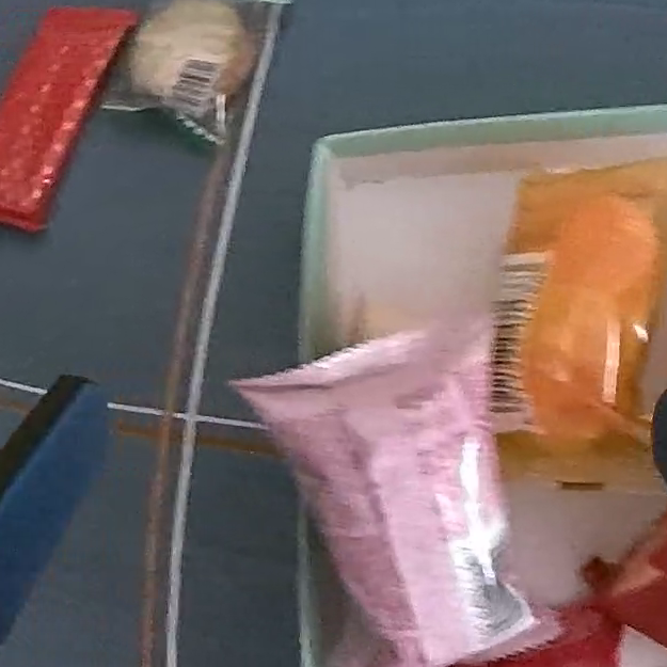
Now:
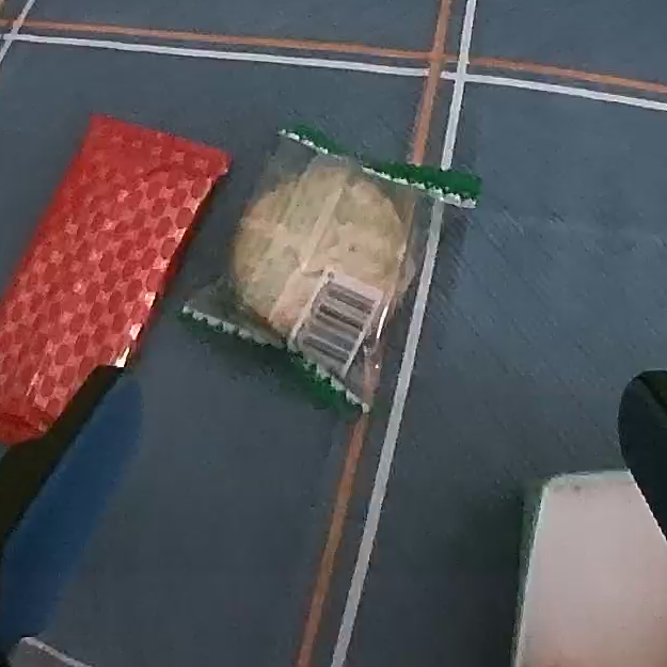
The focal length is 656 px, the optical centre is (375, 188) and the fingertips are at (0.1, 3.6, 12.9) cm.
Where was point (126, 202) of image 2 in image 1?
[65, 53]
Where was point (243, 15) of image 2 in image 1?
out of view
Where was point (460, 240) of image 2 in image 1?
[291, 32]
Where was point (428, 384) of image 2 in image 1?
[267, 124]
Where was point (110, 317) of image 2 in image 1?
[55, 121]
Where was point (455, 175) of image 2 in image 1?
out of view
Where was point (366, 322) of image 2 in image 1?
[213, 77]
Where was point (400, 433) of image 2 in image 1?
[247, 160]
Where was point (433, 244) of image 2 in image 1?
[271, 37]
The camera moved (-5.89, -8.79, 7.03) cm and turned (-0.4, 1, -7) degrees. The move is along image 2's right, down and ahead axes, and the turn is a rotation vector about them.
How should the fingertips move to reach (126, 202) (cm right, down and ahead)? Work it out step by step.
Same point in image 1: (65, 53)
Lens distortion: too large to triangulate
Depth by eye ~ 20.7 cm
Right of the camera ~ -8.3 cm
Down from the camera ~ 0.5 cm
From the fingertips = (right, down, depth) - fingertips = (-8.3, 0.5, 20.7) - (0.1, 3.6, 12.9) = (-8.4, -3.1, 7.8) cm
If I closed now, would that point be between the fingertips? no
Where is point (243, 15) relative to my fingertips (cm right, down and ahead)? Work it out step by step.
Same point in image 1: out of view, so can't triangulate
Depth by eye ~ 25.0 cm
Right of the camera ~ -5.2 cm
Down from the camera ~ -6.9 cm
From the fingertips = (right, down, depth) - fingertips = (-5.2, -6.9, 25.0) - (0.1, 3.6, 12.9) = (-5.3, -10.5, 12.1) cm
If I closed now, would that point be between the fingertips? no
